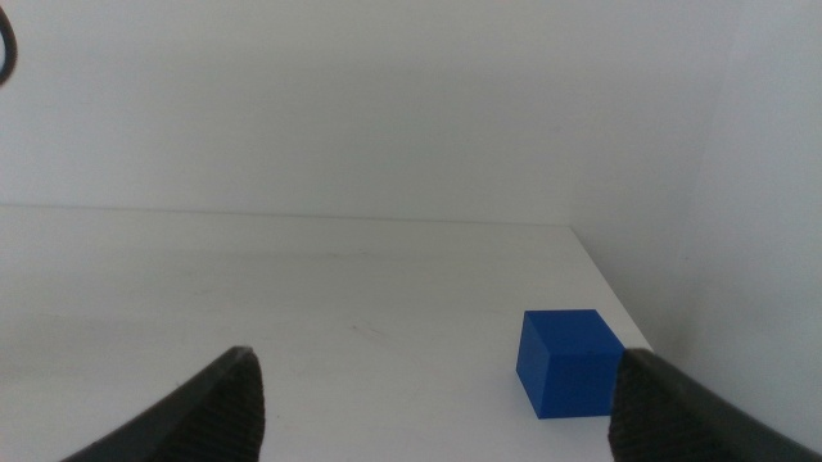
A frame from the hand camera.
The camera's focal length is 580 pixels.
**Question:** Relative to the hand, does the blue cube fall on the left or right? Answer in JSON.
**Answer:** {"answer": "right"}

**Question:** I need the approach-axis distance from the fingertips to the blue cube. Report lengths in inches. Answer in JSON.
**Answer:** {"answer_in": 8.4}

